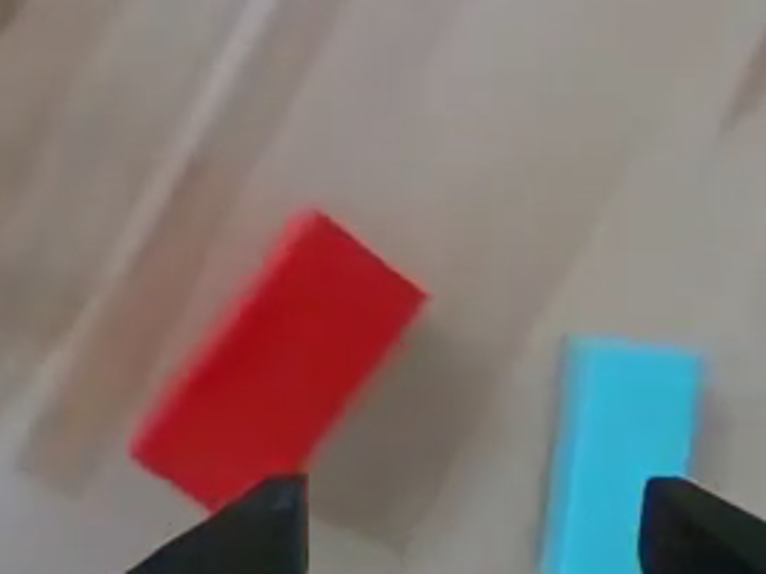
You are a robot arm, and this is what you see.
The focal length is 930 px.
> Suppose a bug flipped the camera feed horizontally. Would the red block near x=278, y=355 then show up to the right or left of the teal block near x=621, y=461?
Right.
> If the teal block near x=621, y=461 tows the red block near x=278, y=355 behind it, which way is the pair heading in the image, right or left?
Right.
